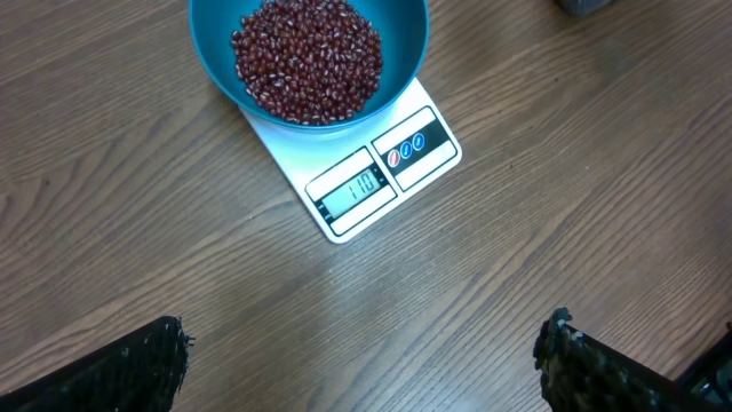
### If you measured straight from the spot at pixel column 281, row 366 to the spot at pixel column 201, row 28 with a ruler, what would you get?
About 276mm.

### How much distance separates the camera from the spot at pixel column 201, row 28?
Roughly 255mm.

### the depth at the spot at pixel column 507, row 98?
It's about 384mm away.

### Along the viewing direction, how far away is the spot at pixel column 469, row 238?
That's 362mm.

